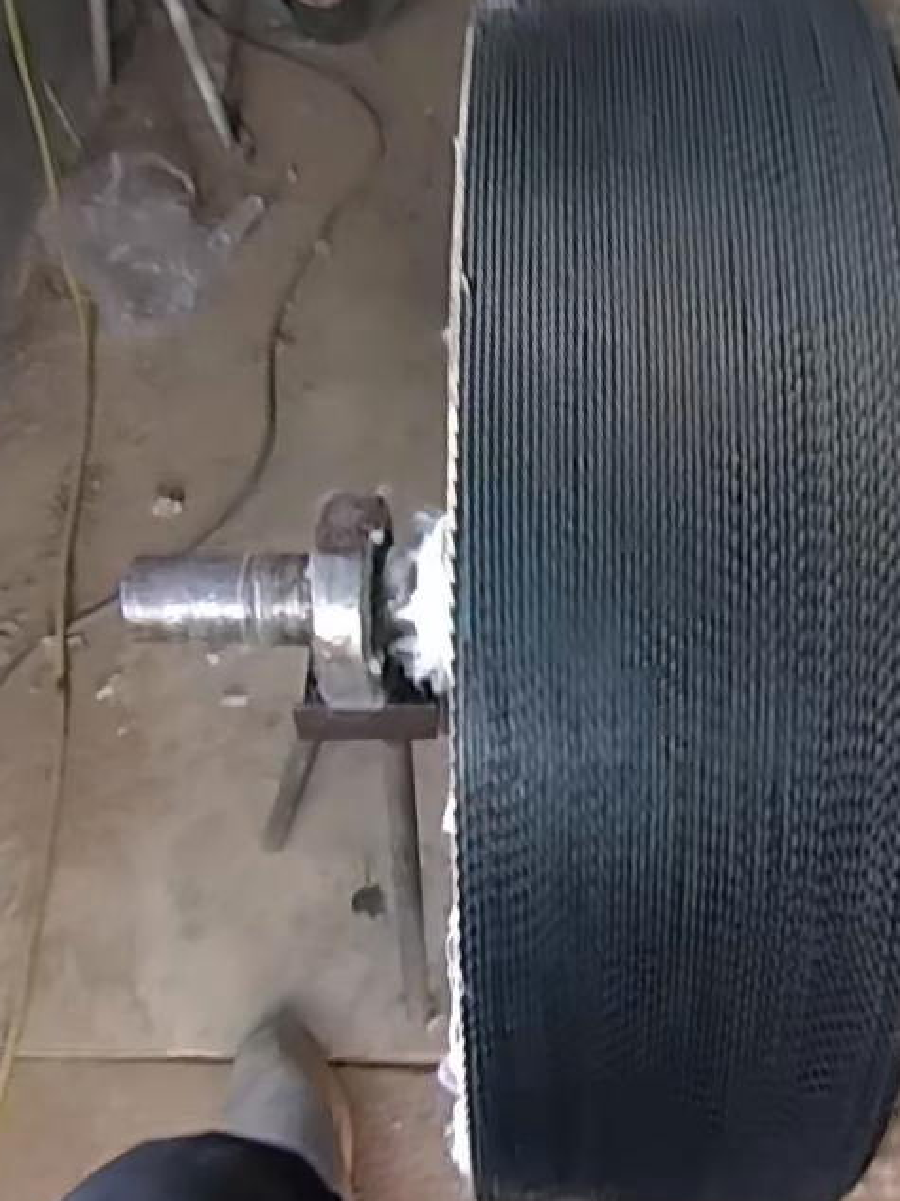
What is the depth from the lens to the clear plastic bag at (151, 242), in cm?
147.9
